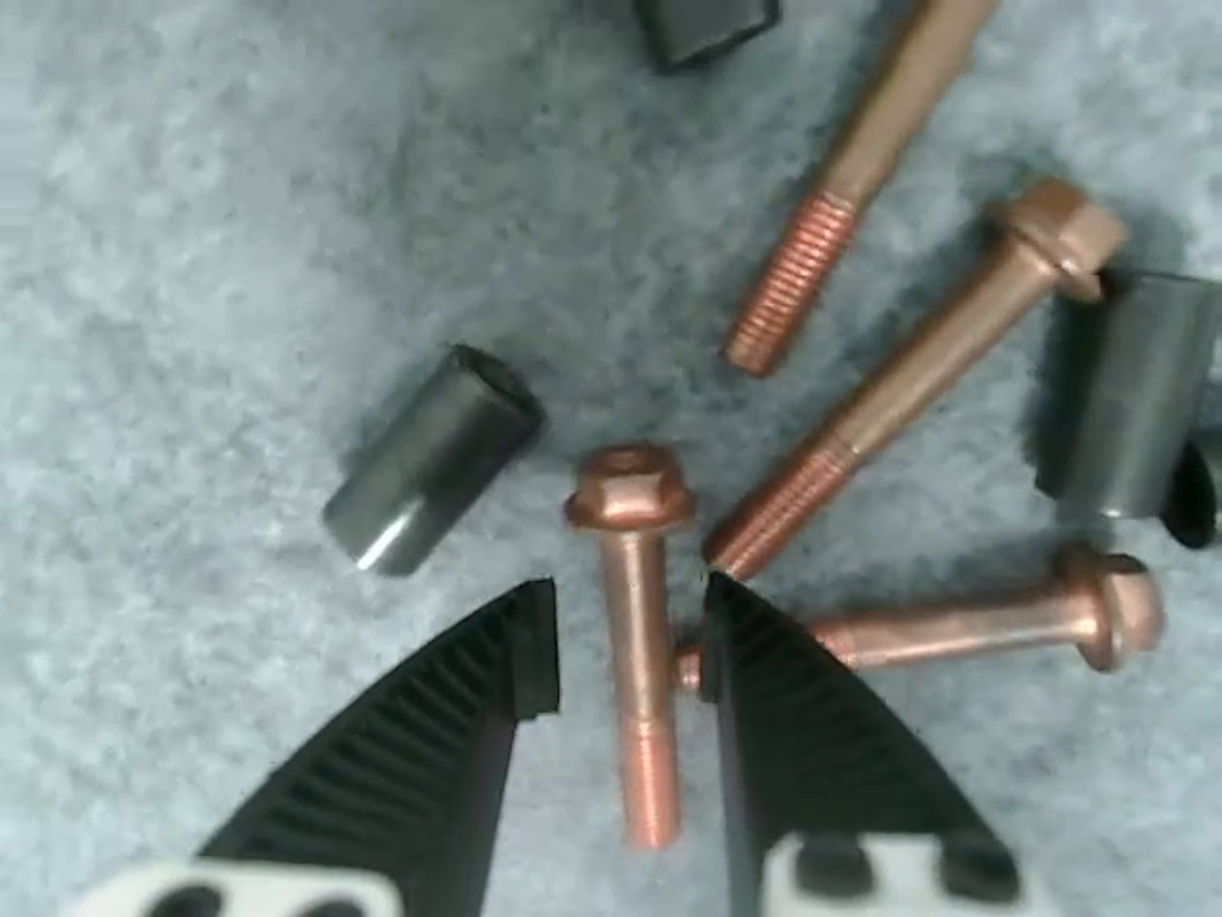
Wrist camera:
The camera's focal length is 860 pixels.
how big is the grey sleeve near (x=430, y=459) lengthwise

1.5 inches

To pick up the grey sleeve near (x=430, y=459), how wide is it across?

0.7 inches

